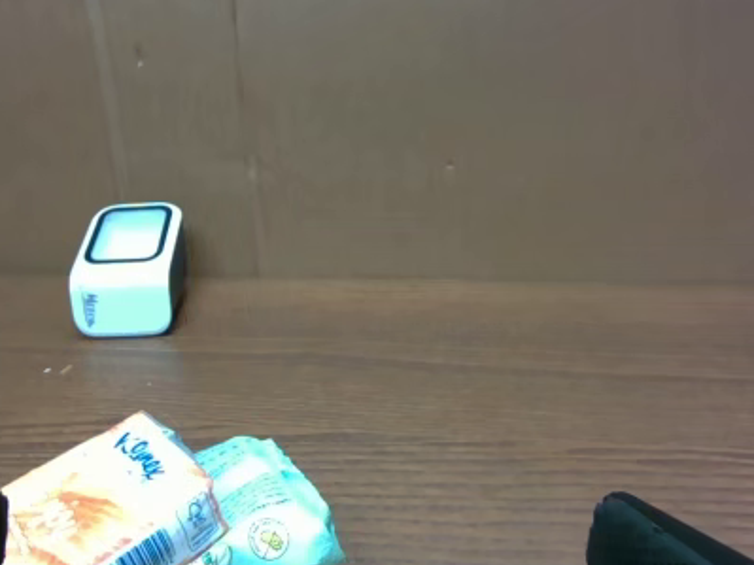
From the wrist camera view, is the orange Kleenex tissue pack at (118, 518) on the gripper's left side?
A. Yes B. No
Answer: A. Yes
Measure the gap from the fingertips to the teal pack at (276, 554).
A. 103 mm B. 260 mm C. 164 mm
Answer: A. 103 mm
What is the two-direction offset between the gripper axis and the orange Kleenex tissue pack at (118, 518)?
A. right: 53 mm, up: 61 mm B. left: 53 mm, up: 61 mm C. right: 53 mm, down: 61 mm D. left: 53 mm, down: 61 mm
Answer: D. left: 53 mm, down: 61 mm
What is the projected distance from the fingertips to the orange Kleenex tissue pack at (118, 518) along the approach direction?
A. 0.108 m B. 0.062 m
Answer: B. 0.062 m
